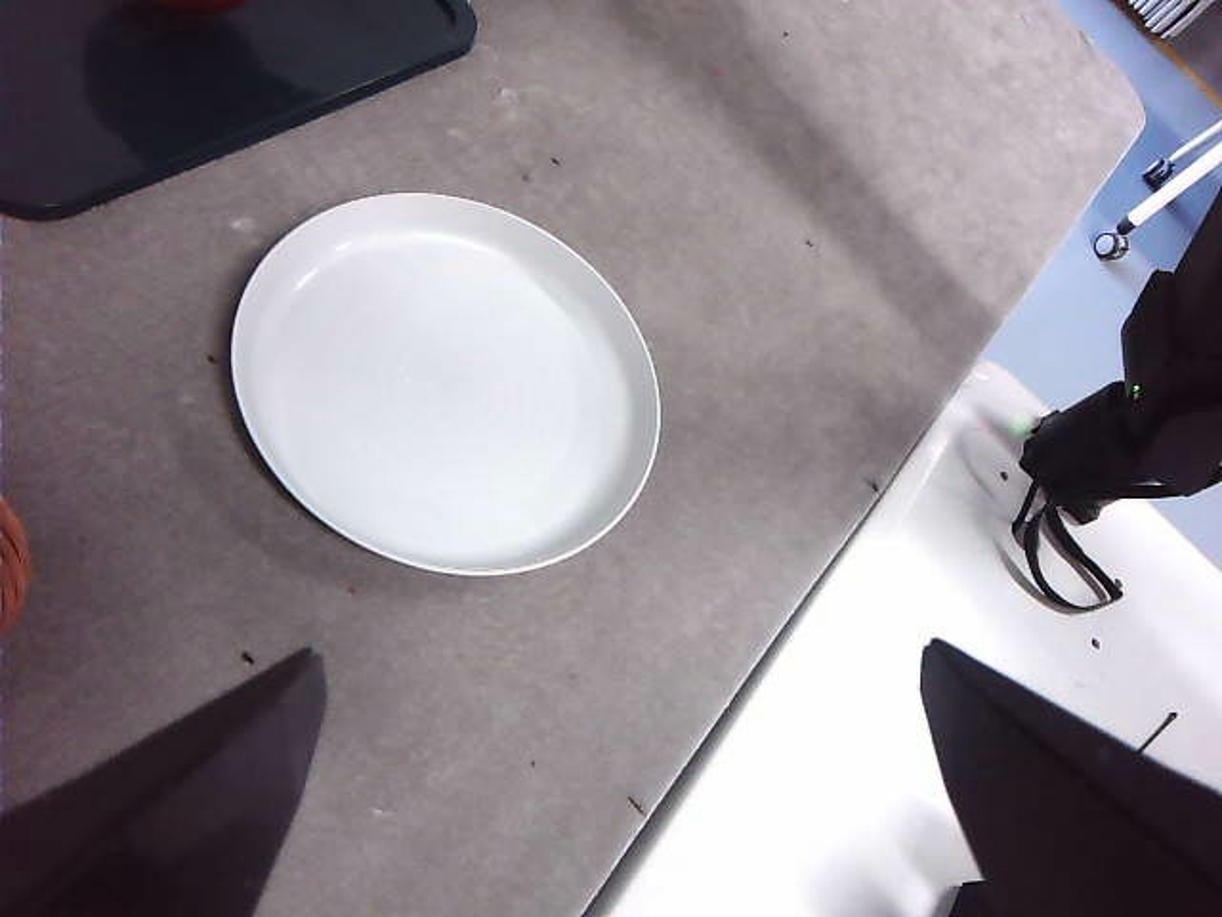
<question>In this image, is the plate seen at [443, 381] narrower than 0.08 meters? Return a boolean.</question>
<answer>False</answer>
<question>How far away does the plate seen at [443, 381] sit from the point where this was shot, in m? Leave out the unit.</question>
<answer>0.390</answer>
